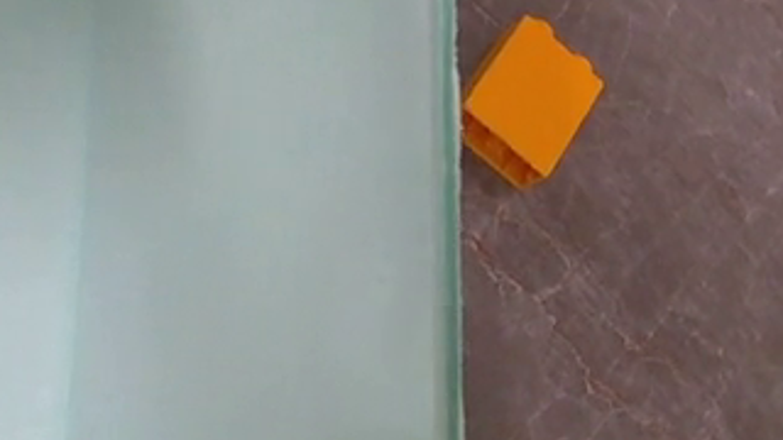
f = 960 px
If this photo were rotated 180 degrees, would the orange cube at x=532, y=103 end up left of centre?
[A] yes
[B] no
Answer: A
Where would the orange cube at x=532, y=103 land, bottom or top, once the image is given a quarter-turn clockwise?
[A] top
[B] bottom
Answer: B
